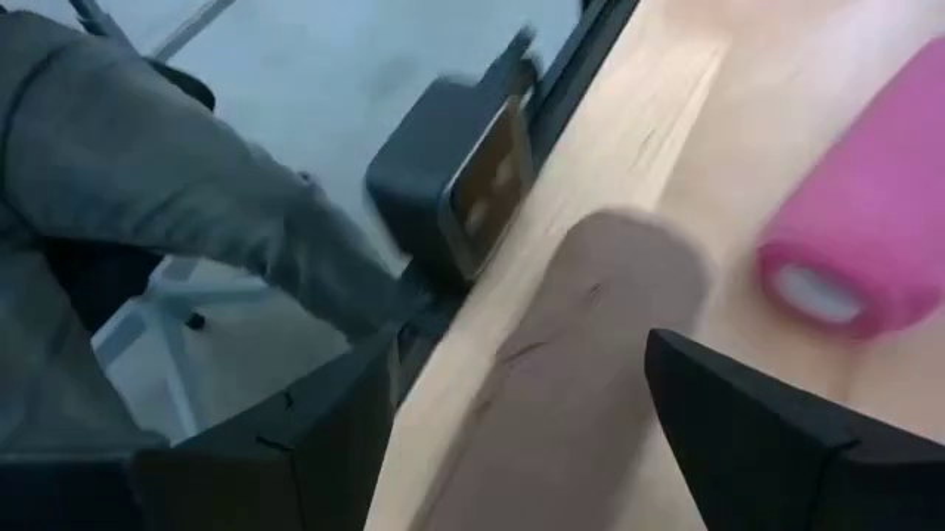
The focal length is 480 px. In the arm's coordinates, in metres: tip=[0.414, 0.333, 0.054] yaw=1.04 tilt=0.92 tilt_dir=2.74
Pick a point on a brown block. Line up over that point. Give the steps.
Brown block: at (569, 354)
Spot straight below the gripper: (530, 392)
Gap right in the image ≈ 0.012 m
Gap up in the image ≈ 0.009 m
Image right, in the arm's axes = (cos(yaw), sin(yaw)) = (cos(1.04), sin(1.04)) = (0.506, 0.862)
Image up, in the arm's axes = (-sin(yaw), cos(yaw)) = (-0.862, 0.506)
Move = gap right * image right + gap up * image up = 0.012 * (0.506, 0.862) + 0.009 * (-0.862, 0.506) = (-0.002, 0.015) m
New position = tip + move = (0.414, 0.333) + (-0.002, 0.015) = (0.412, 0.348) m
Distance to move = sqrt((-0.002)^2 + 0.015^2) = 0.015 m
Already lined up (within 0.02 m)? 0.015 < 0.02, so yes
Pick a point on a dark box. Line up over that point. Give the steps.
Dark box: at (459, 176)
Spot straight below the gripper: (530, 392)
Gap right in the image ≈ -0.013 m
Gap up in the image ≈ 0.044 m
Image right, in the arm's axes = (cos(yaw), sin(yaw)) = (cos(1.04), sin(1.04)) = (0.506, 0.862)
Image up, in the arm's axes = (-sin(yaw), cos(yaw)) = (-0.862, 0.506)
Move = gap right * image right + gap up * image up = -0.013 * (0.506, 0.862) + 0.044 * (-0.862, 0.506) = (-0.045, 0.011) m
New position = tip + move = (0.414, 0.333) + (-0.045, 0.011) = (0.369, 0.344) m
Distance to move = sqrt((-0.045)^2 + 0.011^2) = 0.046 m
Already lined up (within 0.02 m)? 0.046 >= 0.02, so no
